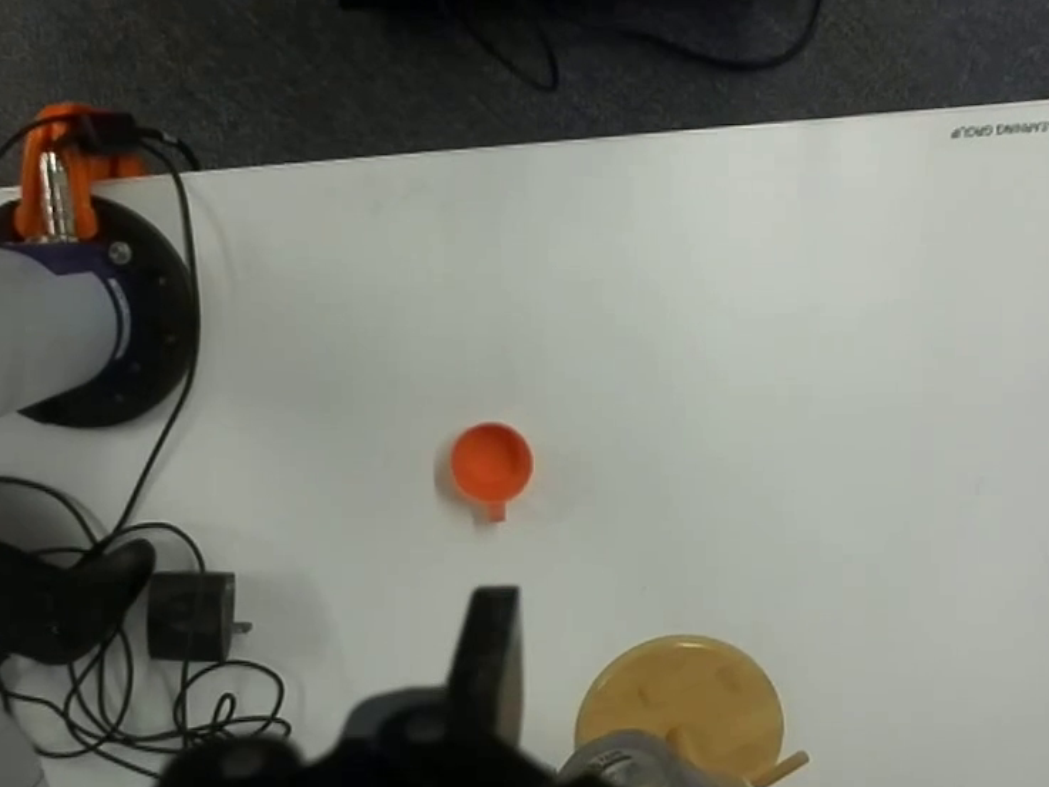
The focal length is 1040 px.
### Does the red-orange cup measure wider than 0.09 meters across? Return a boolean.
False

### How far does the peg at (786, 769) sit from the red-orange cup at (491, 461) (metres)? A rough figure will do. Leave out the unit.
0.34

